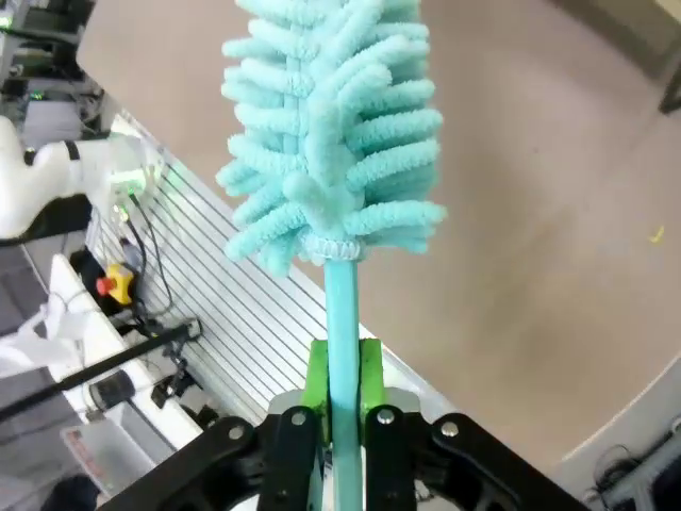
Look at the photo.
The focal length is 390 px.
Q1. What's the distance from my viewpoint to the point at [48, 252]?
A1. 2.617 meters.

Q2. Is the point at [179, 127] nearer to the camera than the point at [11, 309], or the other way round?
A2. The point at [179, 127].

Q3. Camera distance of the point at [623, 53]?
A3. 0.288 meters.

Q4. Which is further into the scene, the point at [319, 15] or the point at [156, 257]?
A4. The point at [156, 257].

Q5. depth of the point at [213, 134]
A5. 0.527 meters.

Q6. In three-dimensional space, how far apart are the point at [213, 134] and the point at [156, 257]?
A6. 0.426 meters.

